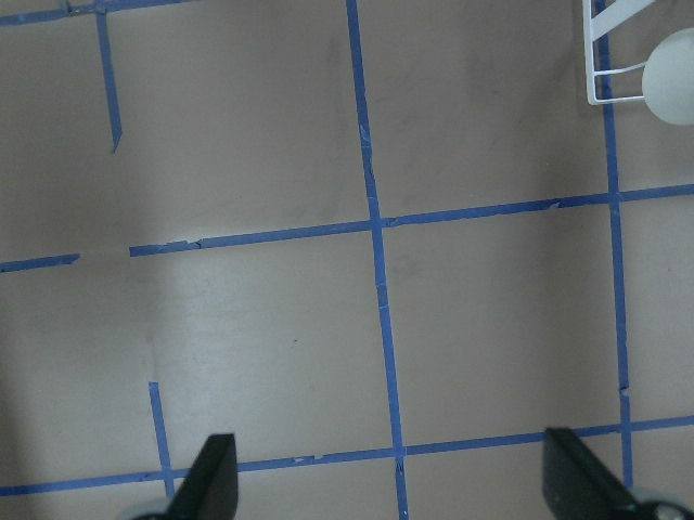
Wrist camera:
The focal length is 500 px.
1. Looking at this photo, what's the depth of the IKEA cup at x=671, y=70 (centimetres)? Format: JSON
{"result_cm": 38.1}
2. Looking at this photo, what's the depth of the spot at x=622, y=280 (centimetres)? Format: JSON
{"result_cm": 50.6}
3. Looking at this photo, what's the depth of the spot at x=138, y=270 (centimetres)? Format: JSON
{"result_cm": 51.1}
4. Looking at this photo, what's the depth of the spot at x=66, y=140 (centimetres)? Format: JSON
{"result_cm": 49.9}
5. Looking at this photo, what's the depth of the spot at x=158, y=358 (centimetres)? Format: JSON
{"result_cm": 52.0}
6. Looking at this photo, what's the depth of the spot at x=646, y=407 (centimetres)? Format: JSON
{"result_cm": 51.8}
